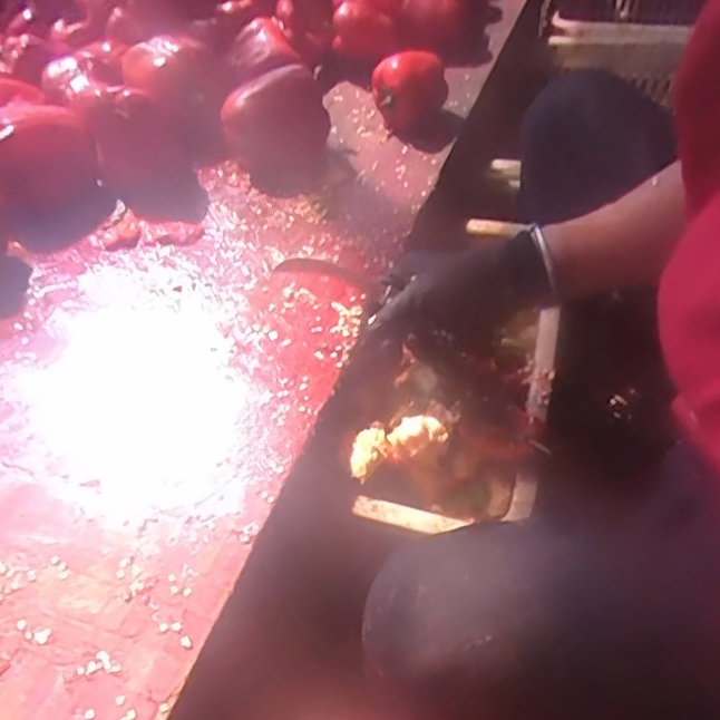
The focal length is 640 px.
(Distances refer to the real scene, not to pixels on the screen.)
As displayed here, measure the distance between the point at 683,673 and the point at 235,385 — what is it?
13.62 inches

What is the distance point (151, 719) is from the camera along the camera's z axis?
34.7 cm

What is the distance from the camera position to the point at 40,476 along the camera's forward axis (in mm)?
451

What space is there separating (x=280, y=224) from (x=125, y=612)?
369 mm

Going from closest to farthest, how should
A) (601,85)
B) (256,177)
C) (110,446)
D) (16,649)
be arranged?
(16,649)
(110,446)
(601,85)
(256,177)

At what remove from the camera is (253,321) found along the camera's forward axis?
535 millimetres

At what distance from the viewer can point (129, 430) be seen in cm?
47.3

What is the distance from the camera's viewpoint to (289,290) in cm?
55.8

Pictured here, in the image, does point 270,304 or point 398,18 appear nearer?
point 270,304

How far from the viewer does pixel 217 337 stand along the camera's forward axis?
0.53 m

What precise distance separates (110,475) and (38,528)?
0.180 ft

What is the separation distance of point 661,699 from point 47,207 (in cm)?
66.8

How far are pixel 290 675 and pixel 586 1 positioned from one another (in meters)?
1.39

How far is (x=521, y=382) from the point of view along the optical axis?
0.55m

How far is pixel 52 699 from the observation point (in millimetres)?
356

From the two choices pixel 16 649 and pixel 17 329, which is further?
pixel 17 329

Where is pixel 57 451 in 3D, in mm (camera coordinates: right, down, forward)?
(-217, 66, 459)

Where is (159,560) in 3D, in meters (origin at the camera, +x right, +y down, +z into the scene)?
(-0.126, 0.126, 0.403)

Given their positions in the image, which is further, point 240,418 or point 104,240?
point 104,240

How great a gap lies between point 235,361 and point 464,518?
219 mm

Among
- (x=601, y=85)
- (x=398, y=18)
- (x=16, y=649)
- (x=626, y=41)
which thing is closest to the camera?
(x=16, y=649)

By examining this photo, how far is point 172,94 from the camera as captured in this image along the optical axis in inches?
25.19

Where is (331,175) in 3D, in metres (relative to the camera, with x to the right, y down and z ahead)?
(-0.029, -0.190, 0.661)
